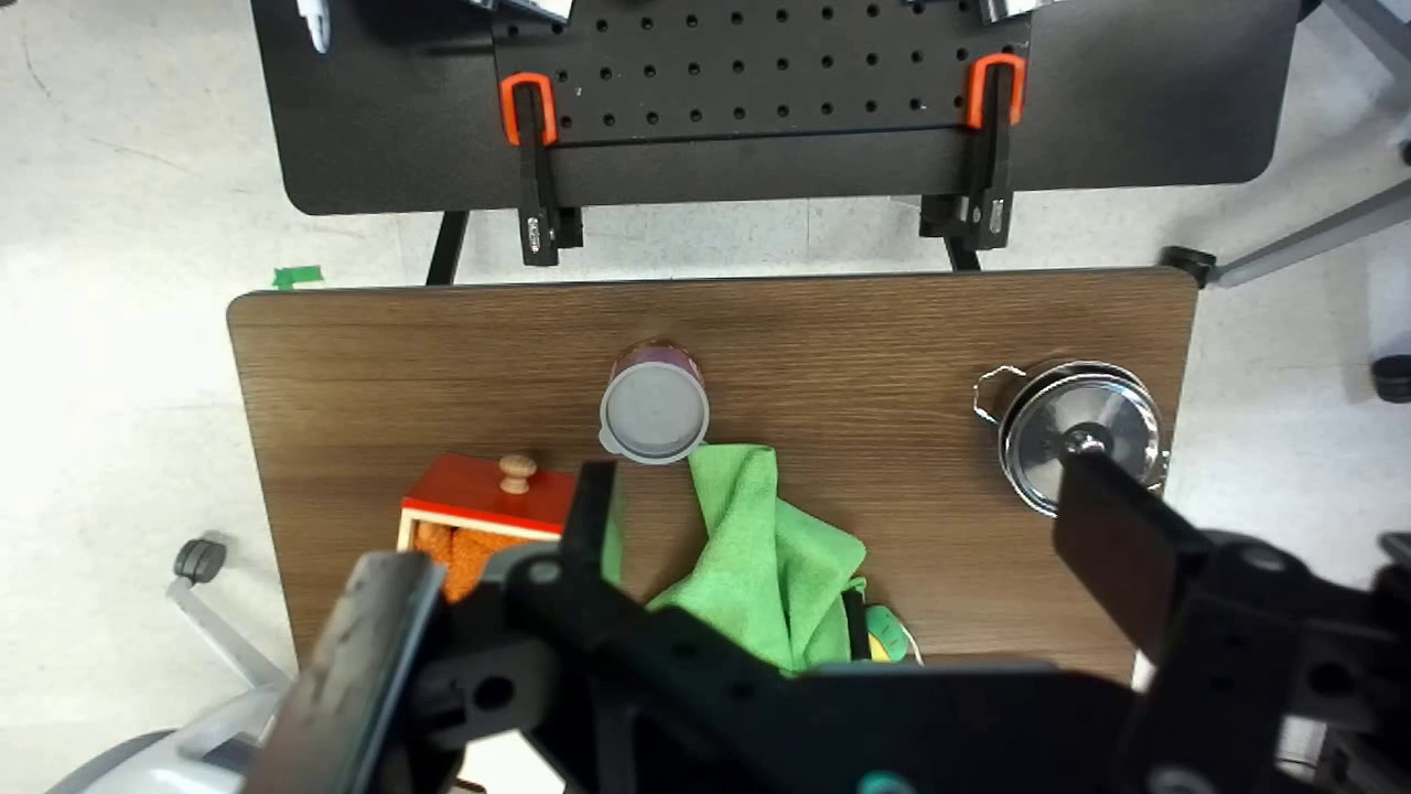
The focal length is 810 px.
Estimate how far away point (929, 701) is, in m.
0.092
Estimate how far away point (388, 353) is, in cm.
53.4
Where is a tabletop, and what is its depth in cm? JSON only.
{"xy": [441, 374], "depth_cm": 53.9}
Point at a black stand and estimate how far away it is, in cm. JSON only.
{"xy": [771, 175], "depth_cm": 50.4}
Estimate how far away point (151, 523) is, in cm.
134.2
